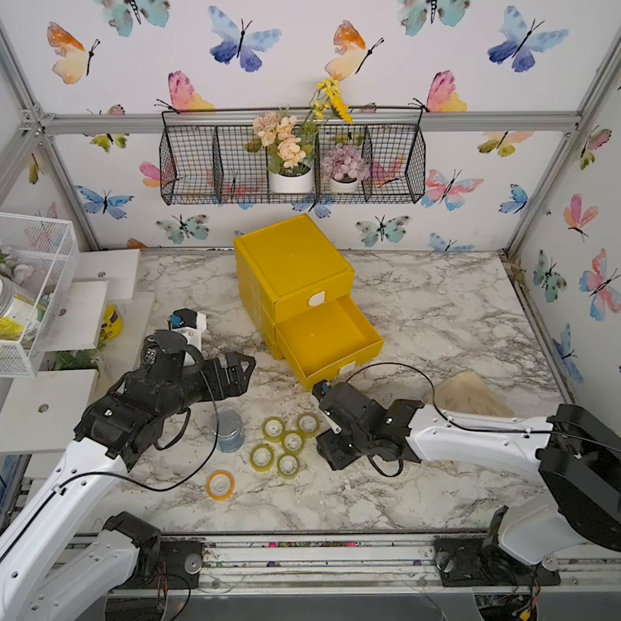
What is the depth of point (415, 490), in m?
0.84
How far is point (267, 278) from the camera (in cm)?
88.3
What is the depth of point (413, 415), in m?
0.61
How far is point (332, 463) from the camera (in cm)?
76.2
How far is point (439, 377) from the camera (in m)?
0.99
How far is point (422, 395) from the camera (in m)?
0.96
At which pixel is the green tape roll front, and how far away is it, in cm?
(288, 464), 86.4 cm
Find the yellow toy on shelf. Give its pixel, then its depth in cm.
(113, 325), 100.2 cm
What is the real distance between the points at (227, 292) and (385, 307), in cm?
41.1
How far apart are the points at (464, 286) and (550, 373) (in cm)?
29.1
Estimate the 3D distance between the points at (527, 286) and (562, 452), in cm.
86.0
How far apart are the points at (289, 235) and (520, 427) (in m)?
0.60
